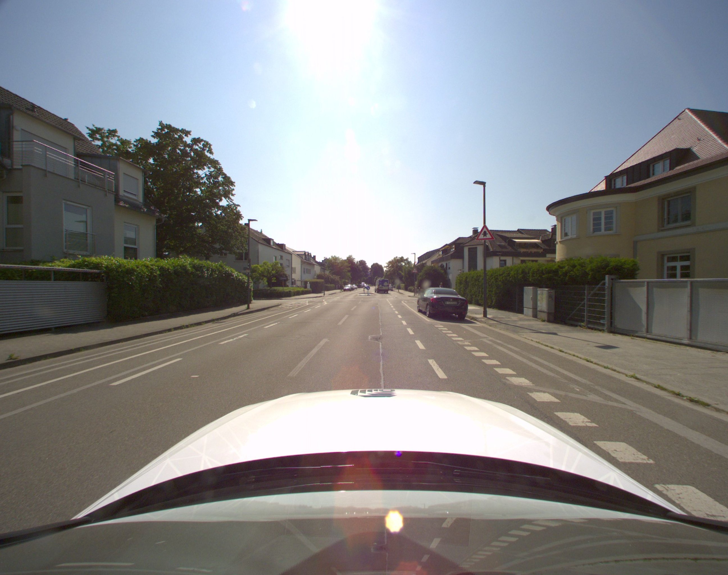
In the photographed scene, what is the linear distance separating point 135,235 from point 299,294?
2187 cm

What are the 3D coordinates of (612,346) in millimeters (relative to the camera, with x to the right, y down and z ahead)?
(6069, 1493, 6799)

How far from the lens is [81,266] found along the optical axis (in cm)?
1072

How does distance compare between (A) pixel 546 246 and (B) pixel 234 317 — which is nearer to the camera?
(B) pixel 234 317

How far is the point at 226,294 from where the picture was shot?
18.7 m

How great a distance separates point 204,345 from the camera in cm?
689

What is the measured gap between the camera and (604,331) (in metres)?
9.13

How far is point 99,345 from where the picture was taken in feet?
24.7

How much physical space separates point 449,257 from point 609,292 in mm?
36529

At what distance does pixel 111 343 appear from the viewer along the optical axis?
7.86 metres

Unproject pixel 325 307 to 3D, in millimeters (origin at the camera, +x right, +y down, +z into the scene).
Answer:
(-2935, 1448, 18162)

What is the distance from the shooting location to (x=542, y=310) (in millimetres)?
11929

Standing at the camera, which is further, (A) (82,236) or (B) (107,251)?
(B) (107,251)

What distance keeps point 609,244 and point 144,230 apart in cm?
2990

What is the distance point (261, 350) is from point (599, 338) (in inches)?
362

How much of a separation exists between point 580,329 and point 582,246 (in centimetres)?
1135

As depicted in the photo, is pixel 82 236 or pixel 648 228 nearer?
pixel 82 236

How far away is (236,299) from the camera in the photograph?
20.0 metres

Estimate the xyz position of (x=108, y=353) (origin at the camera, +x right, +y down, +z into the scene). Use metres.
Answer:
(-6.07, 1.55, 6.33)

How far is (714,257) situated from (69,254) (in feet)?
99.3

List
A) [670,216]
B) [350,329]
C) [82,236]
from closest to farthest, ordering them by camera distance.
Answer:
[350,329] < [82,236] < [670,216]

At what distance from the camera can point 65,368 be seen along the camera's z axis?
16.9ft

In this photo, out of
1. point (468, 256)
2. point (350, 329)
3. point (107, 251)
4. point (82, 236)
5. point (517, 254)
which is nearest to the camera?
point (350, 329)
